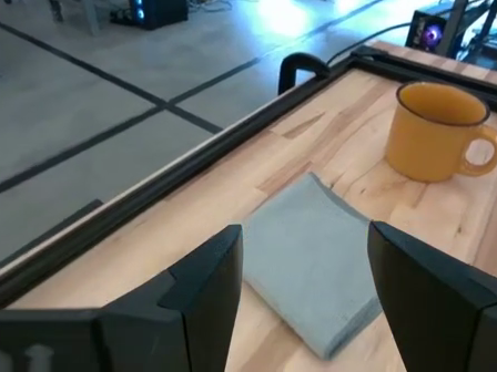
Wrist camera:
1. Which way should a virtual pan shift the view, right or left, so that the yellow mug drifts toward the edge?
Left.
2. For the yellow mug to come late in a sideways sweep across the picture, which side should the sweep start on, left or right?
Left.
